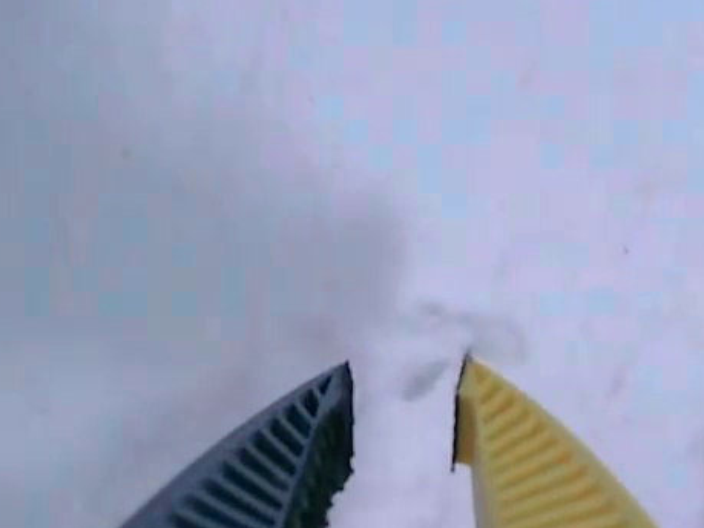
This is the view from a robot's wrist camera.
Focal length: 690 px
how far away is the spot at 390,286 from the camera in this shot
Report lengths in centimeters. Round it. About 14 centimeters from the camera.
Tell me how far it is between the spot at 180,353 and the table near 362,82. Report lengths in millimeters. I'd say 68 millimeters.
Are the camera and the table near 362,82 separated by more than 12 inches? Nope.
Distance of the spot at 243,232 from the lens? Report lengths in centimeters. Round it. 14 centimeters.
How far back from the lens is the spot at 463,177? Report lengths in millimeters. 142 millimeters.
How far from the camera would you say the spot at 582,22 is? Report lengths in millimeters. Somewhere near 139 millimeters.
